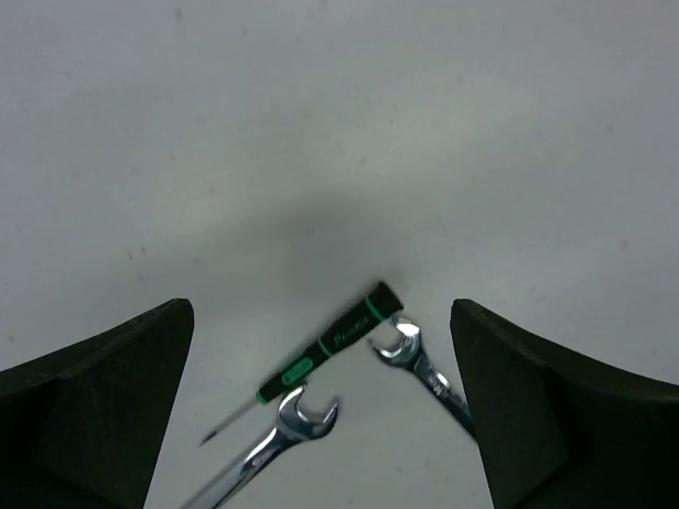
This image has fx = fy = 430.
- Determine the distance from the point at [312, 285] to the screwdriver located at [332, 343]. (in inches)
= 1.3
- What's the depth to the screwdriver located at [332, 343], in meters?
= 0.231
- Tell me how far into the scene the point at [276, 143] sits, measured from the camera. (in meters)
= 0.228
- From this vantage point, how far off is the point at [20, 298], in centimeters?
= 23.7
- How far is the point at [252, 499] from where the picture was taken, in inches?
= 10.1
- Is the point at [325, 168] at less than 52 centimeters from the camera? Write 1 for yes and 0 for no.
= 1
